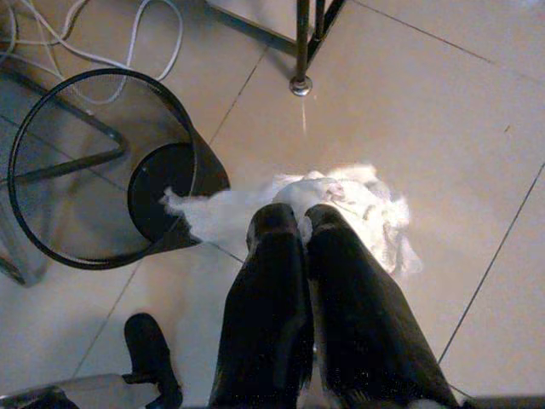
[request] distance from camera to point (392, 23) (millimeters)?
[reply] Point (392, 23) sits about 705 mm away.
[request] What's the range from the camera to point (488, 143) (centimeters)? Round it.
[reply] It's about 66 cm away.
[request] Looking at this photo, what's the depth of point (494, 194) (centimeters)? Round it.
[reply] It's roughly 64 cm from the lens.
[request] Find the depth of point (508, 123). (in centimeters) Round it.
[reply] Somewhere near 66 cm.
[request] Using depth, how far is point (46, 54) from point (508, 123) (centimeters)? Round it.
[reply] 102 cm
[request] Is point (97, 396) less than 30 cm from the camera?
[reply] No.
